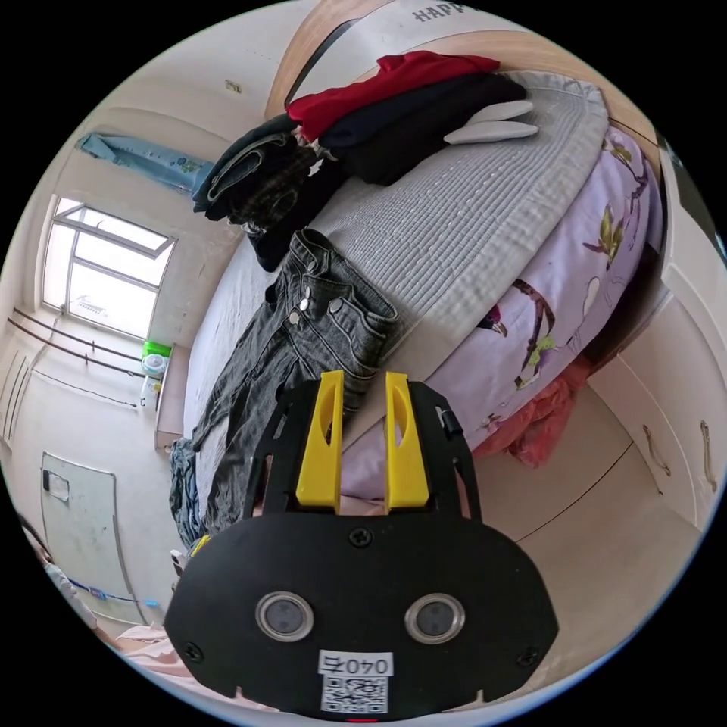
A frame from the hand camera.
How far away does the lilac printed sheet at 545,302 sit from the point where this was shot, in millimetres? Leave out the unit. 132
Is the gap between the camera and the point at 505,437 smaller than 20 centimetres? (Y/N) N.
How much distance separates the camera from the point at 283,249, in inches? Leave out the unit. 19.3
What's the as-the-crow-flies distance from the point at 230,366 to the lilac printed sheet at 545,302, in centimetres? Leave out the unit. 70.2
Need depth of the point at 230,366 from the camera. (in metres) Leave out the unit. 0.559
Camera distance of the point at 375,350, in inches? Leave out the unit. 7.1
